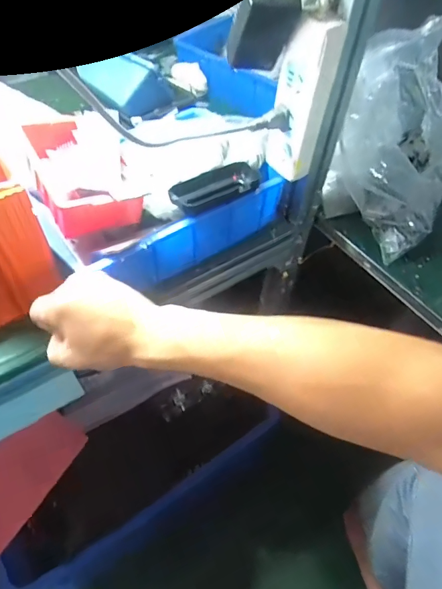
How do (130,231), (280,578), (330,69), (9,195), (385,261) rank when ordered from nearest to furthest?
1. (9,195)
2. (330,69)
3. (130,231)
4. (385,261)
5. (280,578)

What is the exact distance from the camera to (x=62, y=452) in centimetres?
74.4

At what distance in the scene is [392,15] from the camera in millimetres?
1213

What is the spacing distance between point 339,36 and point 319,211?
0.859 ft

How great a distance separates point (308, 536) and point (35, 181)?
0.931m

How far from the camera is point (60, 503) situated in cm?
77.4

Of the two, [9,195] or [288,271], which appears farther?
[288,271]

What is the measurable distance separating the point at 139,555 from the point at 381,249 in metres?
0.912

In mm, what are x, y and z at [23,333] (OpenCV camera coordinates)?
(-230, 46, 466)

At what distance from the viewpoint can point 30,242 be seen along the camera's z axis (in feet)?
1.275

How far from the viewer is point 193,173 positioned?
0.500 metres

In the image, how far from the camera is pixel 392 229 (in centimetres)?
54.4

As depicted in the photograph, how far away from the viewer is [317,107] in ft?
1.384

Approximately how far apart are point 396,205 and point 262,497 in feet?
2.522

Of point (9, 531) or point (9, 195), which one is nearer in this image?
point (9, 195)

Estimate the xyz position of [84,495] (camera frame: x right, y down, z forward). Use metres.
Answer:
(-0.278, 0.408, 0.811)

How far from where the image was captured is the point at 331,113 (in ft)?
1.471

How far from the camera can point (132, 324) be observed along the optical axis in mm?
328

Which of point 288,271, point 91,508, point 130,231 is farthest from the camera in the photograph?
point 91,508

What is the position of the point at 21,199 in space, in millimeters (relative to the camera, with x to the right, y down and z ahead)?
(-180, -85, 360)

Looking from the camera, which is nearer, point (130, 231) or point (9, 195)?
point (9, 195)

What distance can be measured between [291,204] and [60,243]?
308mm

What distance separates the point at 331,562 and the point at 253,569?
18.0 centimetres
